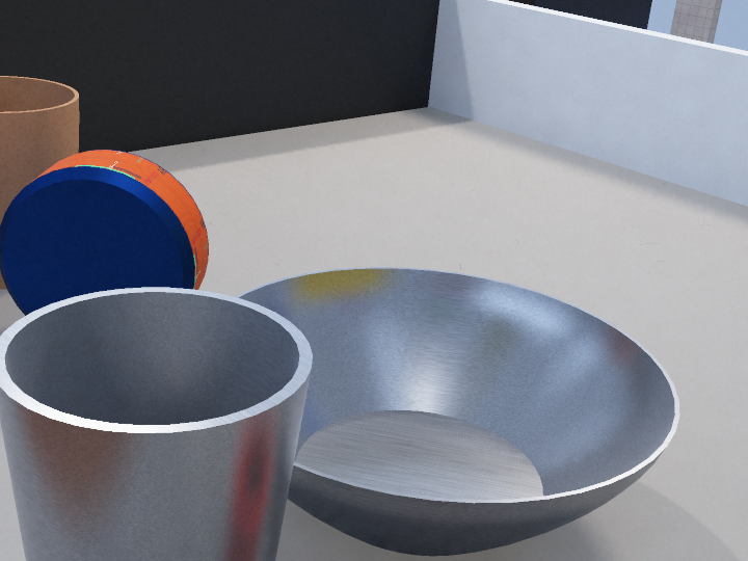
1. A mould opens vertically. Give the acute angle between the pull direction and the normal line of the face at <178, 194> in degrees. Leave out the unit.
48
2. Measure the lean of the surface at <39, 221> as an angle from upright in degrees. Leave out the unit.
0
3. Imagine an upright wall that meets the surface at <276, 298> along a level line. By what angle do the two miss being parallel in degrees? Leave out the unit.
22
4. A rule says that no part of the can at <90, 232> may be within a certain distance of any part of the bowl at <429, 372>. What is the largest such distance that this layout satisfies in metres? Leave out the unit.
0.04
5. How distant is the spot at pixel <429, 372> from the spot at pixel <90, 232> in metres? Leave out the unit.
0.15
